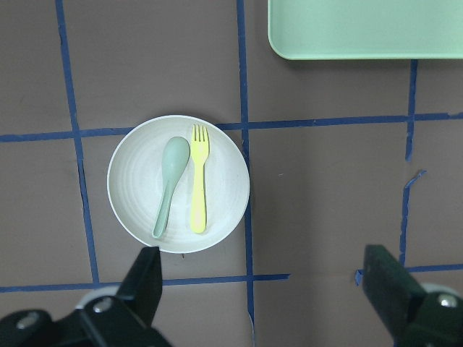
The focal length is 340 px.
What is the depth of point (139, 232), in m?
0.500
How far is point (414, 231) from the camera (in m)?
0.521
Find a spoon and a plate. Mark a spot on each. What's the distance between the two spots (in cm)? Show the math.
Spoon: at (176, 155), depth ≈ 47.6 cm
Plate: at (134, 182), depth ≈ 49.2 cm
Gap in the image plane ≈ 7.5 cm
Depth gap = 49.2 − 47.6 = 1.6 cm
Distance = √(gap in the image plane² + depth gap²) = √(7.5² + 1.6²) = 7.7 cm
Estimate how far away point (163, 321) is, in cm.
54.2
